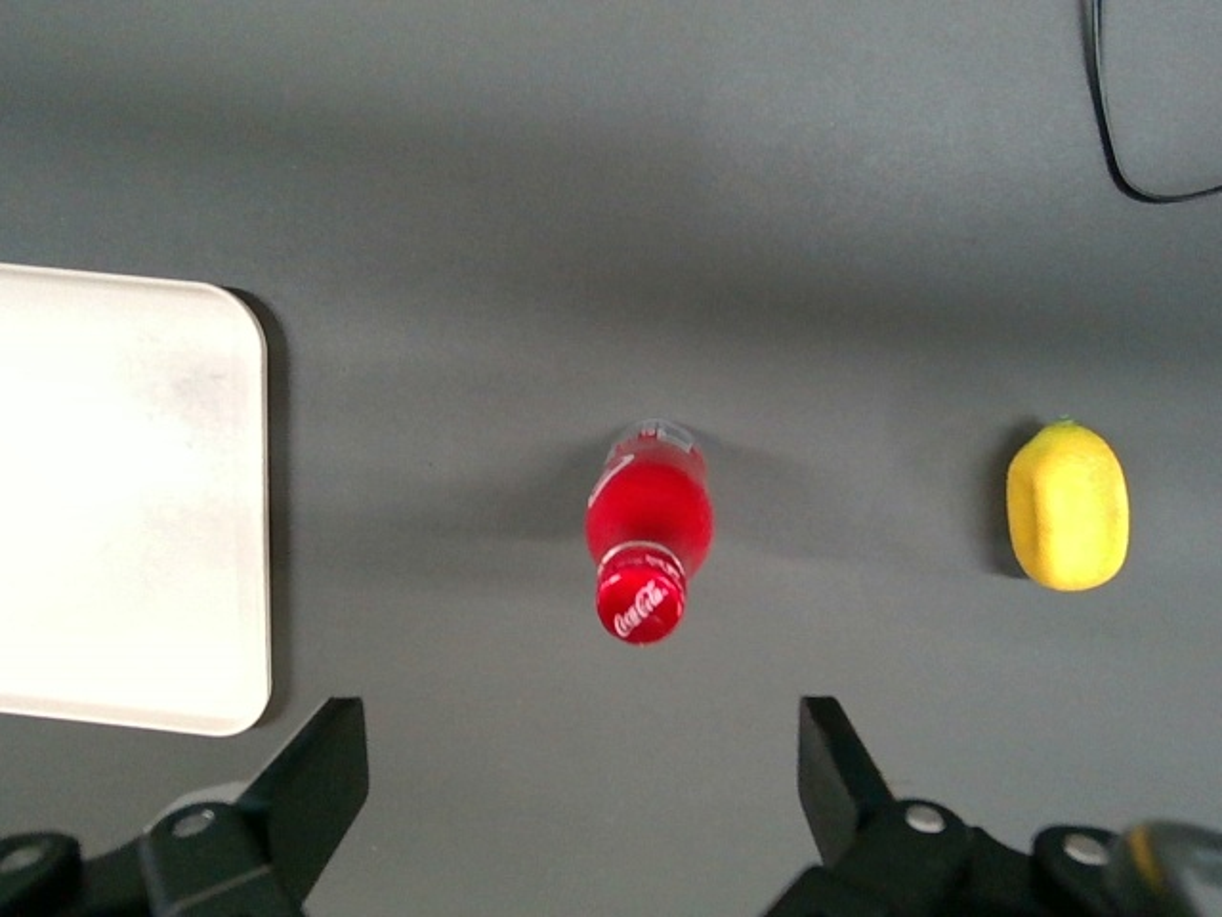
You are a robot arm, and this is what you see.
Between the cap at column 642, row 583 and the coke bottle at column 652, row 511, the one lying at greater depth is the coke bottle.
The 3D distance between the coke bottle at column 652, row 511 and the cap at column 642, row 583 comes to 5.0cm.
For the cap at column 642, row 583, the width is 2.6cm.
